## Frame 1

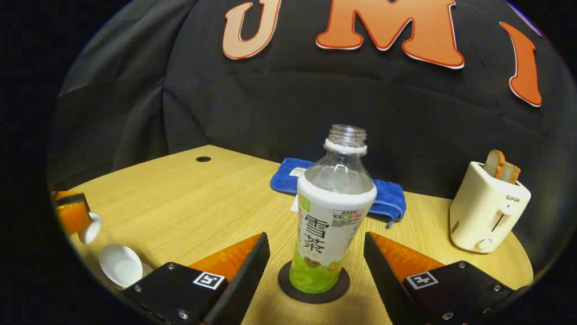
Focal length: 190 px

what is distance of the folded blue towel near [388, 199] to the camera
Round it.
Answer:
Roughly 28 centimeters.
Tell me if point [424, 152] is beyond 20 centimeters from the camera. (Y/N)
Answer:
Y.
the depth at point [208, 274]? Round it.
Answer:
Roughly 8 centimeters.
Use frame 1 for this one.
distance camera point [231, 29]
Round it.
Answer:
Roughly 45 centimeters.
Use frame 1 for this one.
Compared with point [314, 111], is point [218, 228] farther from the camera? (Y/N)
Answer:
N.
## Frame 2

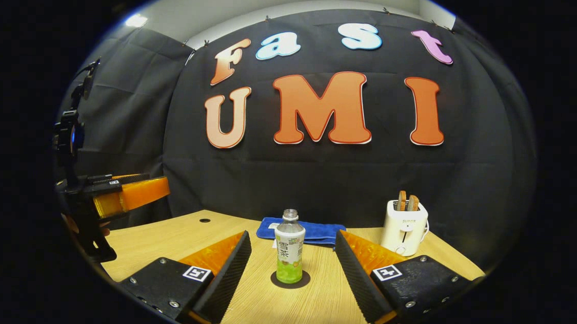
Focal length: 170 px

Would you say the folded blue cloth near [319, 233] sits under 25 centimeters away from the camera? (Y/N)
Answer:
N.
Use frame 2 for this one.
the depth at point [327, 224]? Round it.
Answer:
Roughly 55 centimeters.
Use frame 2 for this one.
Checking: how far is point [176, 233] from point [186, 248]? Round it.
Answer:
Roughly 13 centimeters.
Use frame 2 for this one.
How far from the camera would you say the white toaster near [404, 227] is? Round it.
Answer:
Roughly 28 centimeters.
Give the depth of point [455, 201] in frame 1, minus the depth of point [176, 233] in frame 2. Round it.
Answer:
-17 centimeters.
